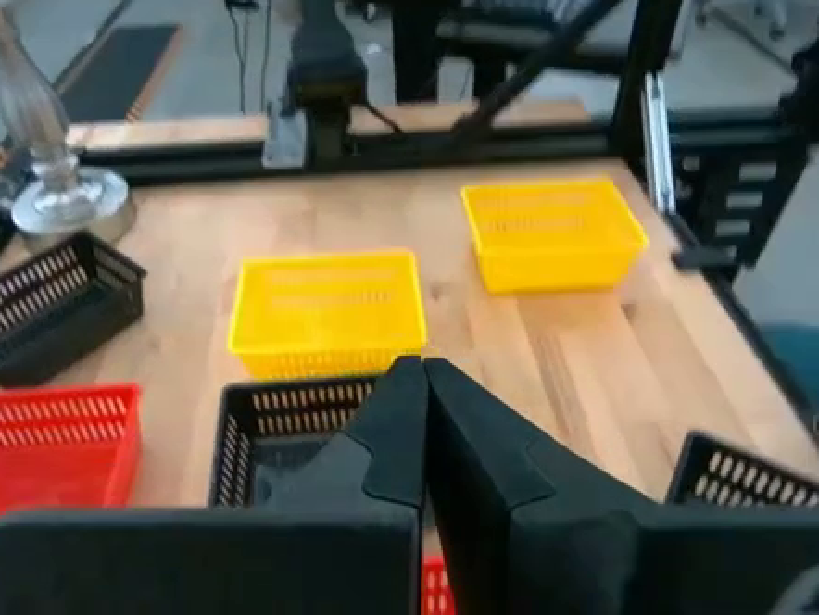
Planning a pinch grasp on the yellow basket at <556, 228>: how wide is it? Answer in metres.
Best guess: 0.161 m.
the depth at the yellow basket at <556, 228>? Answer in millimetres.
The depth is 629 mm.
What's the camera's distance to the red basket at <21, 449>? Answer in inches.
It's about 18.0 in away.
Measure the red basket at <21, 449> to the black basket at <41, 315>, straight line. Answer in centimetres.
Estimated: 14.7 cm.
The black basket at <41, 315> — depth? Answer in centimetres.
About 55.9 cm from the camera.
